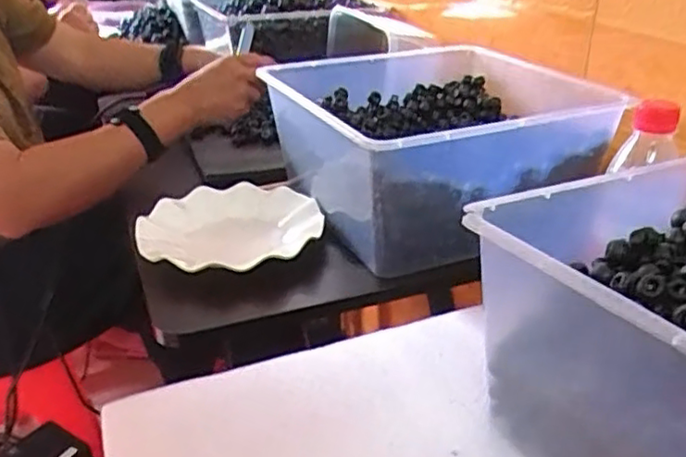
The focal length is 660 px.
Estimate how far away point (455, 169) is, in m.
0.656
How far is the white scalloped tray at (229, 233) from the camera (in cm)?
67.5
